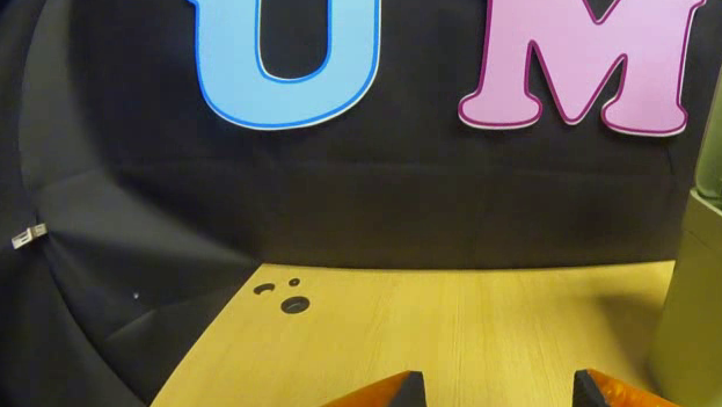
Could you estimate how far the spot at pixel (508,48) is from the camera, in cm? 40.9 cm.
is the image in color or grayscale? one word Color
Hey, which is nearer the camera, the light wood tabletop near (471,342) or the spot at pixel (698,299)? It's the spot at pixel (698,299).
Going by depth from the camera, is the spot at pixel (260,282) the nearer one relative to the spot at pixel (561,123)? no
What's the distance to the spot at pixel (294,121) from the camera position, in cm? Maybe 50.8 cm.
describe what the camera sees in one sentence A light wood tabletop in front of a black fabric backdrop with a blue U and a pink M on it, a greenish object at the right edge, and orange-and-black gripper tips at the bottom.
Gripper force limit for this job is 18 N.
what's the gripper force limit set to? 18 N
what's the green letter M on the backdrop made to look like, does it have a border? The M is pink, not green, and it has a darker pink border.
